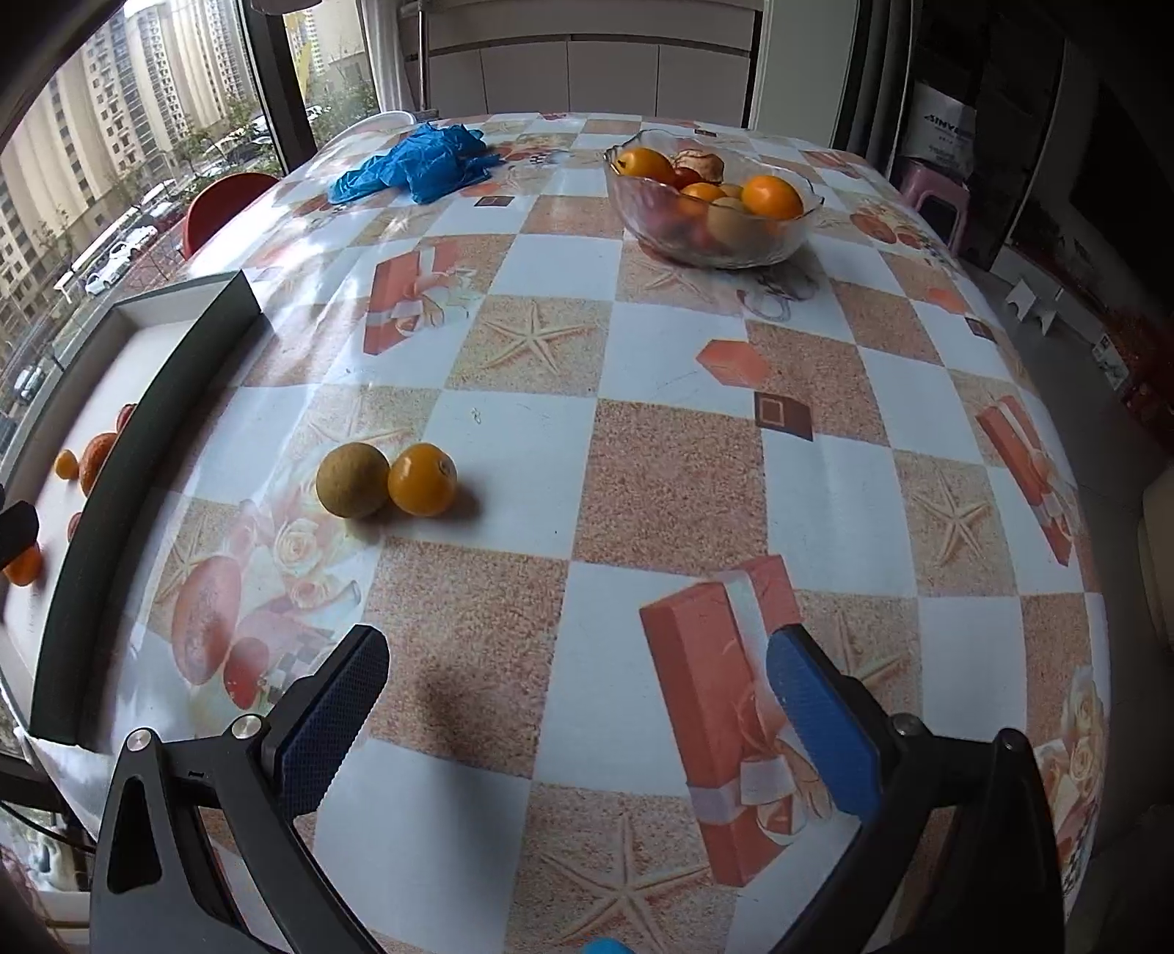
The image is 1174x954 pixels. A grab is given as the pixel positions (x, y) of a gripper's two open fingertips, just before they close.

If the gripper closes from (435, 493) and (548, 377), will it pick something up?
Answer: No

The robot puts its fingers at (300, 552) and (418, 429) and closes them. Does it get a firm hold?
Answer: Yes

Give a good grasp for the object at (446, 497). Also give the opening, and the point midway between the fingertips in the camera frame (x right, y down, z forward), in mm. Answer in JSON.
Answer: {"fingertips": [[382, 551], [403, 437]], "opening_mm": 44, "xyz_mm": [-62, -4, 144]}

